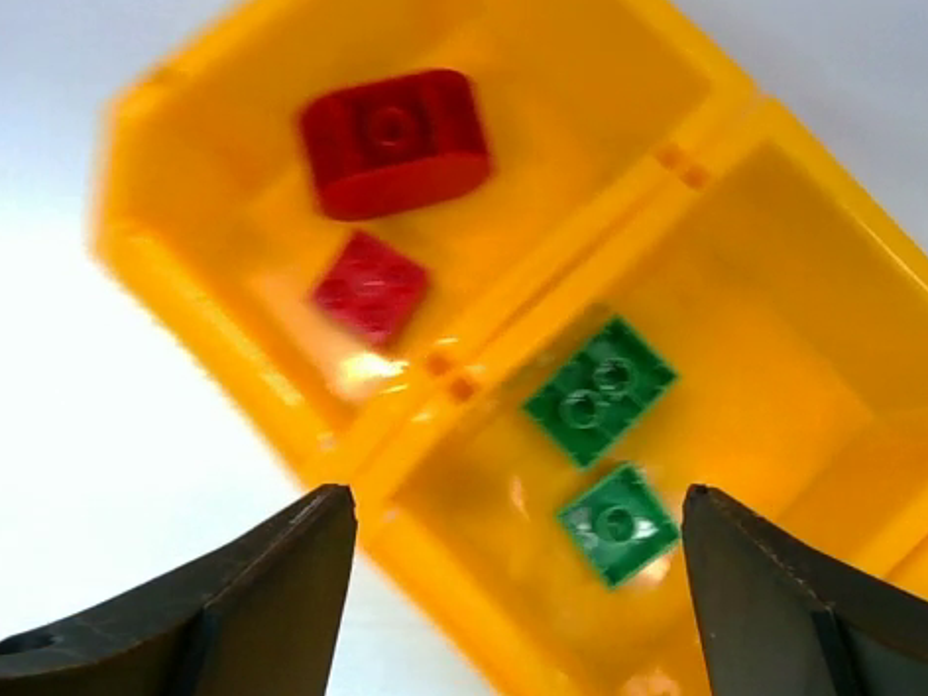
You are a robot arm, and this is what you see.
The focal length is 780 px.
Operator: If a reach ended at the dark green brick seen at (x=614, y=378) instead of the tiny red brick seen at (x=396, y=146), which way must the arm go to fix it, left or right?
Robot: Left.
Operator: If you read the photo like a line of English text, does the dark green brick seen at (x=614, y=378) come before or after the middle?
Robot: After.
